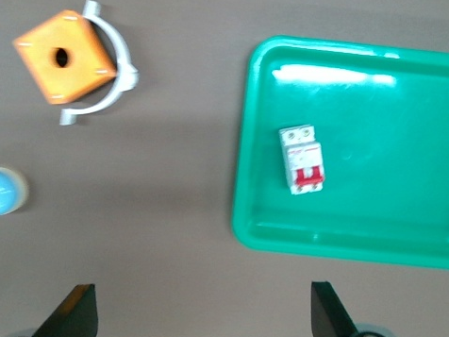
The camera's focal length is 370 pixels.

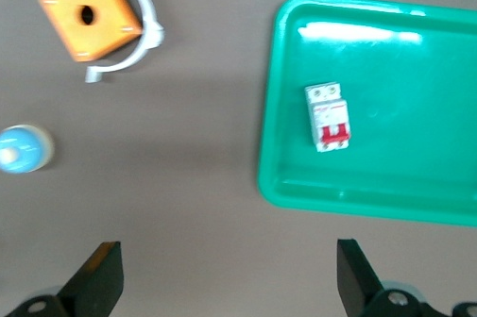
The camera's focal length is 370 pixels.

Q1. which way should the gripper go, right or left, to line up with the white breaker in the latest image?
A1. right

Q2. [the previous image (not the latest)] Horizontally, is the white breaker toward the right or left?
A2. right

